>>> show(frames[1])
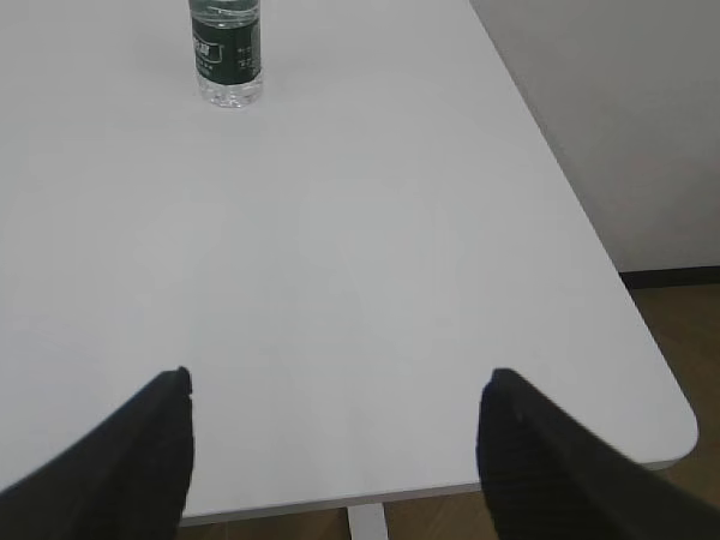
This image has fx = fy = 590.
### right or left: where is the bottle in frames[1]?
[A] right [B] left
B

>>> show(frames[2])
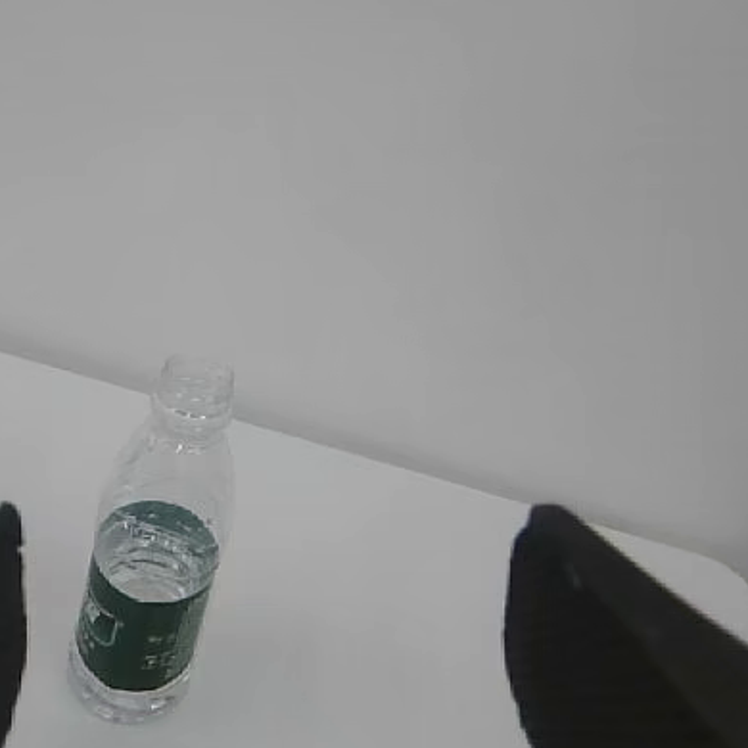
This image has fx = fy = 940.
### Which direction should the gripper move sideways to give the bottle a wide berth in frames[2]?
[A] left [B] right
B

